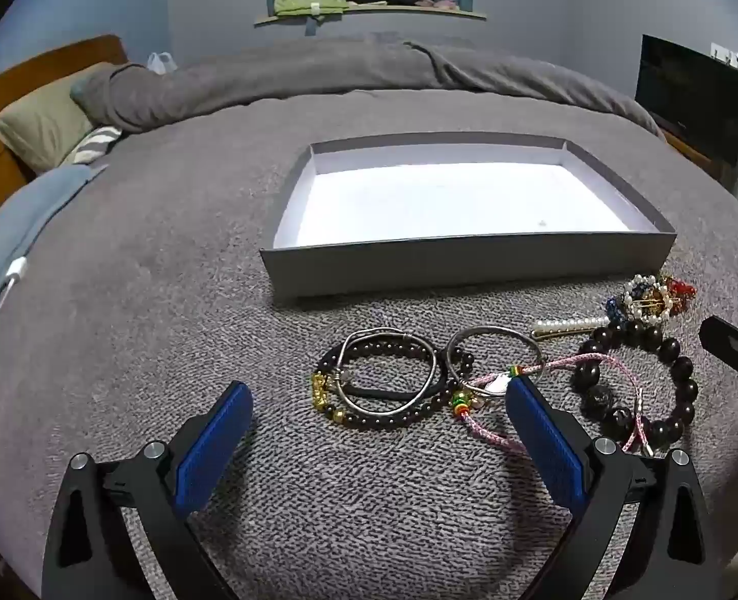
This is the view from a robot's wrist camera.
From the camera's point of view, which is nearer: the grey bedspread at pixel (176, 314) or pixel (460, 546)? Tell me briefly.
For the grey bedspread at pixel (176, 314) versus pixel (460, 546), closer to the camera is pixel (460, 546).

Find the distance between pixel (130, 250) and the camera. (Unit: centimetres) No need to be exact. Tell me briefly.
The camera is separated from pixel (130, 250) by 25 cm.

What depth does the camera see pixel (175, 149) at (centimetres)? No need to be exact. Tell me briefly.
Seen from the camera, pixel (175, 149) lies at a depth of 46 cm.

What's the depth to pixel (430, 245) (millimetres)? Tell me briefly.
The camera is separated from pixel (430, 245) by 152 mm.

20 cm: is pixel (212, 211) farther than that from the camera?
yes

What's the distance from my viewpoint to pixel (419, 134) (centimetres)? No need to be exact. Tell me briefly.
Pixel (419, 134) has a depth from the camera of 28 cm.

